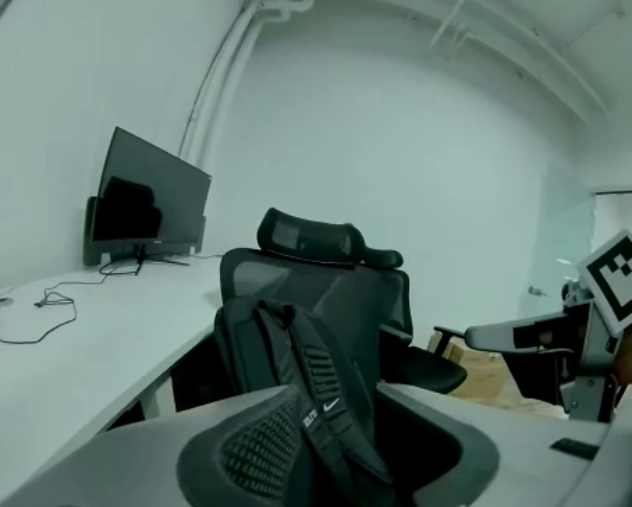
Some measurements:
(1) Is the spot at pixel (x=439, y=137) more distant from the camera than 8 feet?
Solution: No
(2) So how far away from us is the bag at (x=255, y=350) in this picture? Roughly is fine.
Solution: ~1 foot
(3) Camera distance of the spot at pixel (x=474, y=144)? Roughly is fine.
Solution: ~5 feet
